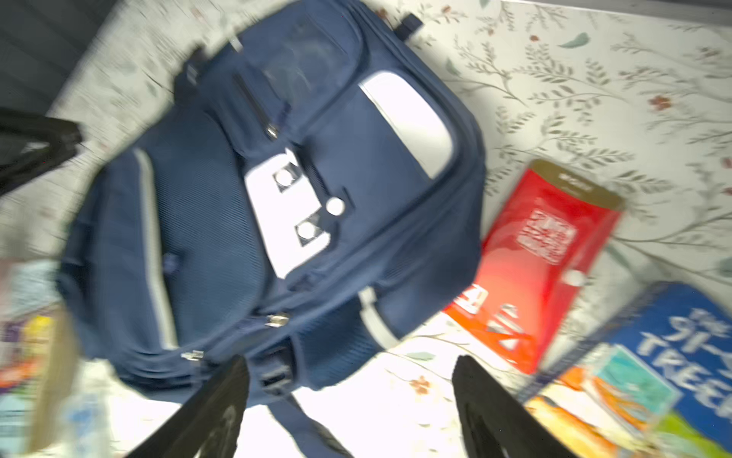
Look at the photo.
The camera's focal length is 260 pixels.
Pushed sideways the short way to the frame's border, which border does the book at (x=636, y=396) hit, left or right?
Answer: Right
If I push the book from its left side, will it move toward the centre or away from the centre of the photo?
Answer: Away from the centre
